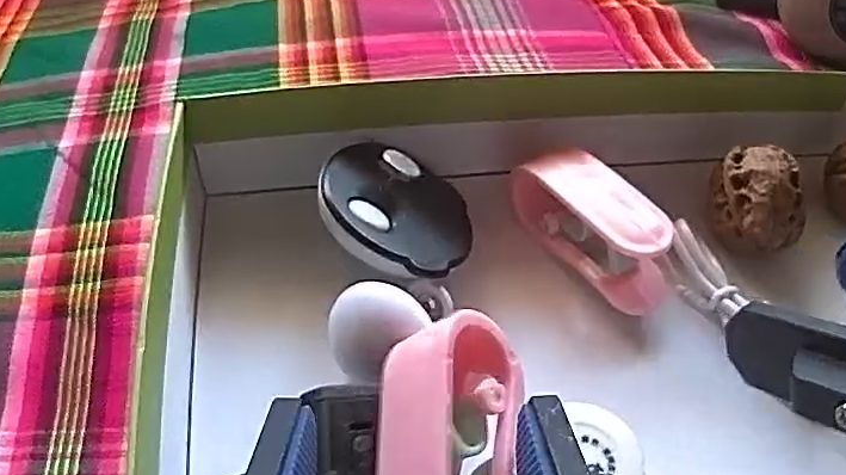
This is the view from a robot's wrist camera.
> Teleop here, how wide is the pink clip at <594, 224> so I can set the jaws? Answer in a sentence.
To fit around the pink clip at <594, 224>, the fingers should spread 2.5cm.
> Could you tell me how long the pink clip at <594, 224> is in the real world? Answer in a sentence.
Based on the photo, the length of the pink clip at <594, 224> is estimated at 4.5cm.
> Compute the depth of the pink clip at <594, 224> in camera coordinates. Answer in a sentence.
Seen from the camera, the pink clip at <594, 224> lies at a depth of 16.5cm.
